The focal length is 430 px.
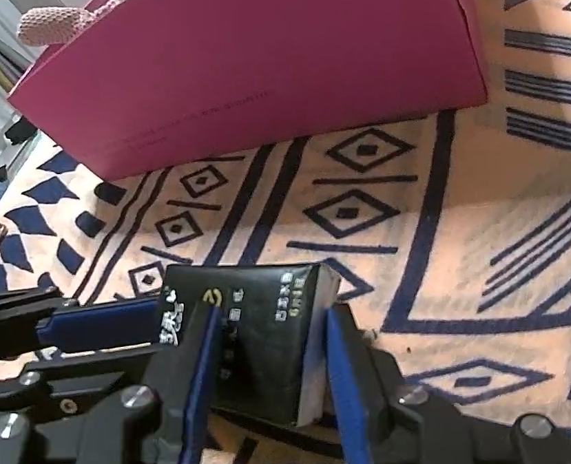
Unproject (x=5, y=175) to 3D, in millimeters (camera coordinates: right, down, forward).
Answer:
(-1480, -285, 1875)

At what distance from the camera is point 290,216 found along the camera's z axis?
0.19m

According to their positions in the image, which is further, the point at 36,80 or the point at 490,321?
the point at 36,80

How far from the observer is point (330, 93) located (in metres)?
0.18

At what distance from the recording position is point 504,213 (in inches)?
5.27

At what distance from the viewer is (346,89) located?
178 millimetres

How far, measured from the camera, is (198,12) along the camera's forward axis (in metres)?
0.16

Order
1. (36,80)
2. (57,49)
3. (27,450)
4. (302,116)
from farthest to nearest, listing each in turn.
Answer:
(57,49) > (36,80) > (302,116) > (27,450)

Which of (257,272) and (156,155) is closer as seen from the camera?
(257,272)

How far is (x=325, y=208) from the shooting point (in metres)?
0.18

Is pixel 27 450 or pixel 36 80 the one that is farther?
pixel 36 80

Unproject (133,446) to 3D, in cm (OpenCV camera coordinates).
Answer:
(-2.8, 4.1, 6.9)

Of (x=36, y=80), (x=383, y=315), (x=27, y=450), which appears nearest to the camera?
(x=27, y=450)

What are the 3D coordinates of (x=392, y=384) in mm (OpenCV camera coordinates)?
(23, 33, 86)

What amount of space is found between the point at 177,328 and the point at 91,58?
15.0cm

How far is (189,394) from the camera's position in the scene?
0.08 m

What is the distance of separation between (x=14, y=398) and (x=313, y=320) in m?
0.09

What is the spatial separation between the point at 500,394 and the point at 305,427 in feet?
0.21

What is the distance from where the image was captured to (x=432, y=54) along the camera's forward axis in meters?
0.15

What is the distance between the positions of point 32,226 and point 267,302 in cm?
34.4

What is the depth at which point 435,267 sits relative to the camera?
0.456 feet

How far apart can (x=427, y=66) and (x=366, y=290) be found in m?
0.09

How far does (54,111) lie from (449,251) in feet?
0.84
